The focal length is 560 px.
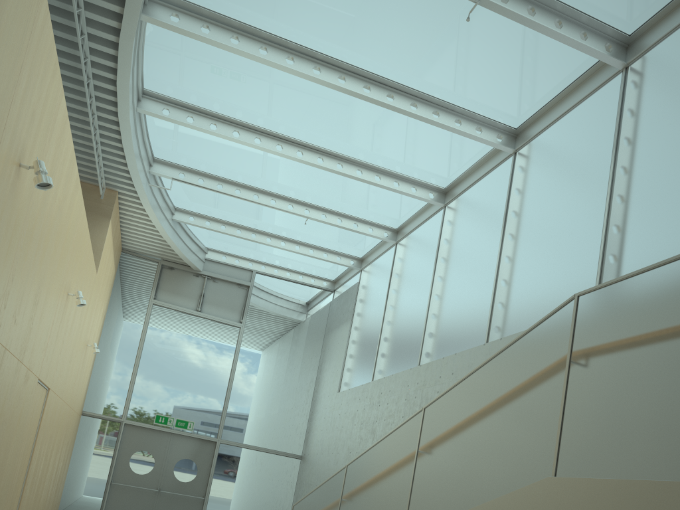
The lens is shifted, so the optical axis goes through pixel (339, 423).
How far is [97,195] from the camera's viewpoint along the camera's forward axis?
8960mm

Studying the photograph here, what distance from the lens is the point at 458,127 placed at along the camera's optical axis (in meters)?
6.80

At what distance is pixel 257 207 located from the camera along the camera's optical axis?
33.1ft

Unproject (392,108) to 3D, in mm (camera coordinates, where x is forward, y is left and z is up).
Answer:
(6522, -610, 3645)

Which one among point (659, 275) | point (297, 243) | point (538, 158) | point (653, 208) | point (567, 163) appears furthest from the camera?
point (297, 243)

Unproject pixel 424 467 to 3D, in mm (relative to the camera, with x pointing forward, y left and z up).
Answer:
(4237, -636, -330)

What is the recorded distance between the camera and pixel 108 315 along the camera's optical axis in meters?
11.7

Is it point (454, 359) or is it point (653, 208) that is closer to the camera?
point (653, 208)

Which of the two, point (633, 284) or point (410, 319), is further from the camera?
point (410, 319)

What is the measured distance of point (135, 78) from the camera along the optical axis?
6594mm

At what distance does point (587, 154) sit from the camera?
5749mm

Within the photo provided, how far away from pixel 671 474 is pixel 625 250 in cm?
339

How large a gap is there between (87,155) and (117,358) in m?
4.54

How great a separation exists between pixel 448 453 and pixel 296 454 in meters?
9.13

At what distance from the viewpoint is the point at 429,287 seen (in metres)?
8.56

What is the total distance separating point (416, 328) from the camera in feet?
28.6

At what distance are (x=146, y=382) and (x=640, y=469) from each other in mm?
10902

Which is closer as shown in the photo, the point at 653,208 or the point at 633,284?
the point at 633,284

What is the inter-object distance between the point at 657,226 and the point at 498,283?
222 centimetres

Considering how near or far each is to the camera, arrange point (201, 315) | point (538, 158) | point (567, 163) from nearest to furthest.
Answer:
1. point (567, 163)
2. point (538, 158)
3. point (201, 315)

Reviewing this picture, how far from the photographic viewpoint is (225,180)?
920cm

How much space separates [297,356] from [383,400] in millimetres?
4364

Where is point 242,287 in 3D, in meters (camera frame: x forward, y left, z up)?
(12.75, 2.21, 3.07)
